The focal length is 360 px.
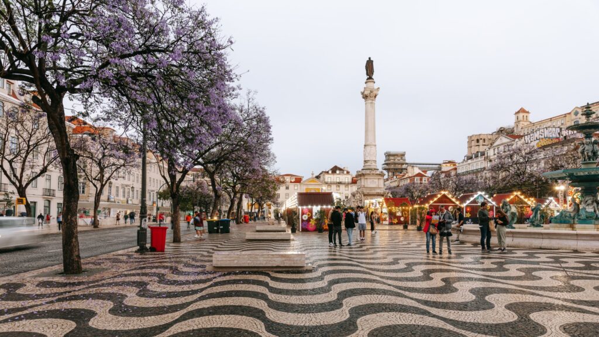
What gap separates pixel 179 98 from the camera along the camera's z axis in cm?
976

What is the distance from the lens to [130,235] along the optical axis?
24.8 metres

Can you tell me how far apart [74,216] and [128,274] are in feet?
6.43

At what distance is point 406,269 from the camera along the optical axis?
9.45 meters

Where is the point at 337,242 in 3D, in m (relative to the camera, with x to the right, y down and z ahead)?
(1.91, 3.75, 18.19)

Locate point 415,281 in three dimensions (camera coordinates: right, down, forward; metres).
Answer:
(2.54, 2.46, 7.84)

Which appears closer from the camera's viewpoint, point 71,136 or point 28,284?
point 28,284

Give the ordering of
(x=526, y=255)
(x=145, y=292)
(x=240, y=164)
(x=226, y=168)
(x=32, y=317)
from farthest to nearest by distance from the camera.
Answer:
(x=226, y=168), (x=240, y=164), (x=526, y=255), (x=145, y=292), (x=32, y=317)

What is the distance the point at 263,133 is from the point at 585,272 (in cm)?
1746

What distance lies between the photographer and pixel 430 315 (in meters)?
5.31

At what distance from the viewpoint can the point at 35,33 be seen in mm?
8711

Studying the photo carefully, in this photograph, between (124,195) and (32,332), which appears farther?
(124,195)

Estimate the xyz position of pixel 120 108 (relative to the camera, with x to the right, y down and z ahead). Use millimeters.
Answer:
(-4965, -1666, 9961)

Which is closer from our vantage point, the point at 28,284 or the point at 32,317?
the point at 32,317

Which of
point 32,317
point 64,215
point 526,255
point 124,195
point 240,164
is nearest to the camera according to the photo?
point 32,317

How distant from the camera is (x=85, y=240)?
2088 cm

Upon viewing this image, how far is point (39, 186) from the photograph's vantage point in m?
42.9

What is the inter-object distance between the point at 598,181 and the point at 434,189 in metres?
60.1

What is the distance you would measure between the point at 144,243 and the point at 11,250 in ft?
19.5

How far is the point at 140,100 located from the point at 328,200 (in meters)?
20.5

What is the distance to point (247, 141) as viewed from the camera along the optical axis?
21781 millimetres

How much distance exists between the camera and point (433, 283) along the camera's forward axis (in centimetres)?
757

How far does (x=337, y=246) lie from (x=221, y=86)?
9.52 m
